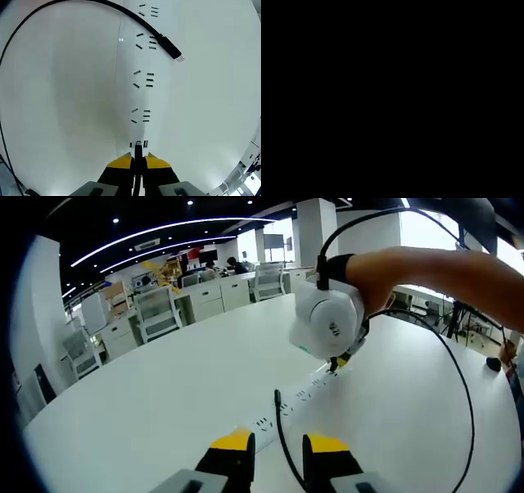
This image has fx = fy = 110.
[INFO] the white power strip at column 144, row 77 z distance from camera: 10.9 centimeters.
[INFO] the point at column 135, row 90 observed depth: 11.2 centimeters.
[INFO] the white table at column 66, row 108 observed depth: 10.9 centimeters.
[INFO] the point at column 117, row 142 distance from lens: 12.6 centimeters.
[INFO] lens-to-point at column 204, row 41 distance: 10.3 centimeters.
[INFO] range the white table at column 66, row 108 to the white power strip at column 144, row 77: 9.6 centimeters.
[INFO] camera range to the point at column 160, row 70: 10.9 centimeters.
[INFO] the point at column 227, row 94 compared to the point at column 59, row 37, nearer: The point at column 59, row 37.
